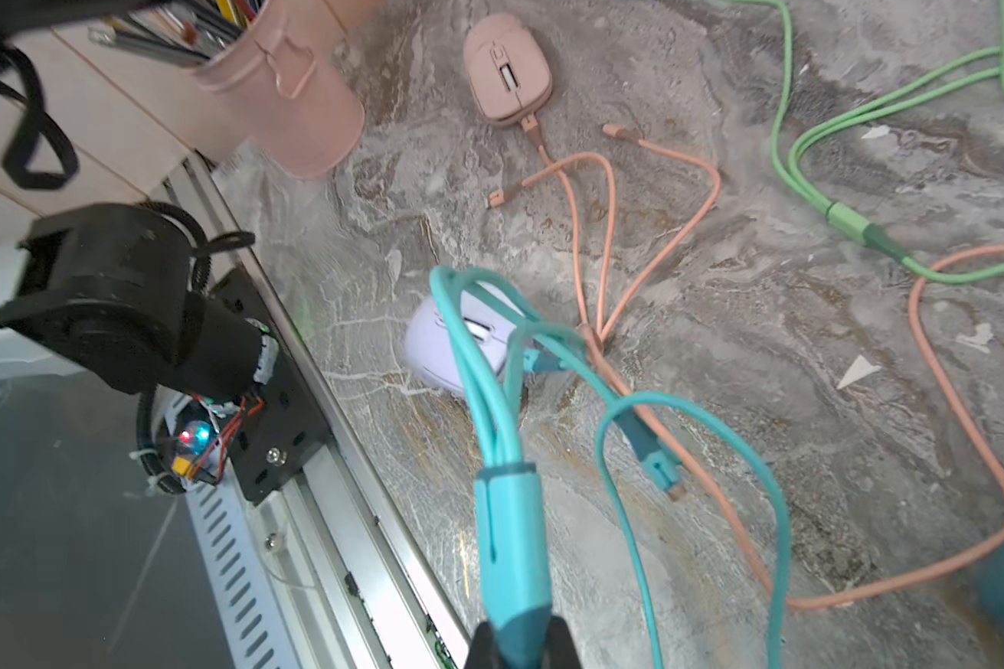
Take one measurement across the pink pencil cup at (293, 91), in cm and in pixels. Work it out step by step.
Real size ≈ 8.6 cm
Opposite edges: (248, 135), (327, 59)
Size in the image = √((327 − 248)² + (135 − 59)²) = 110 px
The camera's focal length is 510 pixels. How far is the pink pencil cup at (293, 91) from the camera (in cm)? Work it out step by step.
Depth = focal length × real size / size in the image = 510 × 8.6 / 110 = 39.9 cm
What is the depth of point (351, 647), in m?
0.286
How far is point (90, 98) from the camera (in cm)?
49.7
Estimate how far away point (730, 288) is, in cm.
28.1
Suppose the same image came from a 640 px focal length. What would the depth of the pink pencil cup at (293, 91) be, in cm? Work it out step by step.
Depth = focal length × real size / size in the image = 640 × 8.6 / 110 = 50.0 cm
